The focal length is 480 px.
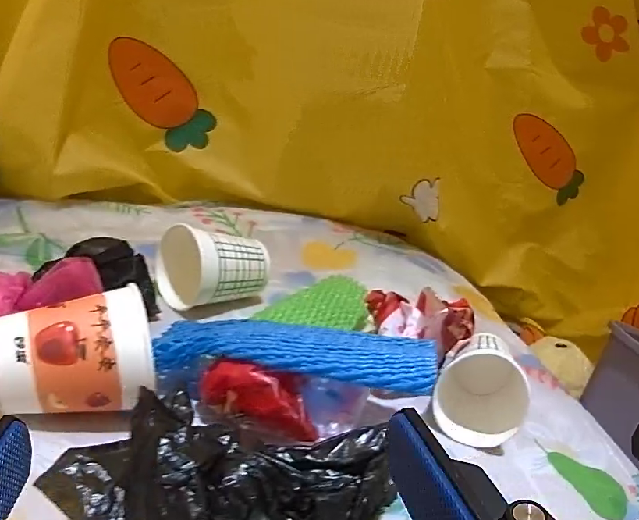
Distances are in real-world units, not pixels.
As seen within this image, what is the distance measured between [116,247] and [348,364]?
14.9 cm

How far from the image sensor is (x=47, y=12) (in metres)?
0.358

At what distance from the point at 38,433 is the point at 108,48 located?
1.425ft

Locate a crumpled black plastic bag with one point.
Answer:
(214, 498)

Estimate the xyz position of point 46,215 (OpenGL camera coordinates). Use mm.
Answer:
(-283, 51, -439)

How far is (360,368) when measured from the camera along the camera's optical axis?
0.781 ft

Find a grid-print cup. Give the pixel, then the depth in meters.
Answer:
(209, 263), 0.347 meters

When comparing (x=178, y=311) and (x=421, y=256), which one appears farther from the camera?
(x=421, y=256)

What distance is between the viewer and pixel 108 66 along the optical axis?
1.558ft

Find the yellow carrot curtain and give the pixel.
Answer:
(292, 29)

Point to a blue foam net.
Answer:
[292,354]

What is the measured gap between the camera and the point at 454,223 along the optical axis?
0.624m

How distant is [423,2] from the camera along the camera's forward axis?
1.483 feet

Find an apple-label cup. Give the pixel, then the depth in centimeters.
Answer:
(69, 358), 20.0 centimeters

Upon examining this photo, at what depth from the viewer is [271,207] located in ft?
1.950

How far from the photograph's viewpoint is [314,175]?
22.38 inches

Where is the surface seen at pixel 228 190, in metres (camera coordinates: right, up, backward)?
(-0.112, 0.087, -0.581)

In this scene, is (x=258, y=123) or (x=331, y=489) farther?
(x=258, y=123)

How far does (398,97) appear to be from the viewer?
0.499 meters

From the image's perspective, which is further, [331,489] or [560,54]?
[560,54]

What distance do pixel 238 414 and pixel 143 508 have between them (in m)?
0.116

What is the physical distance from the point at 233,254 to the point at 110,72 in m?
0.292
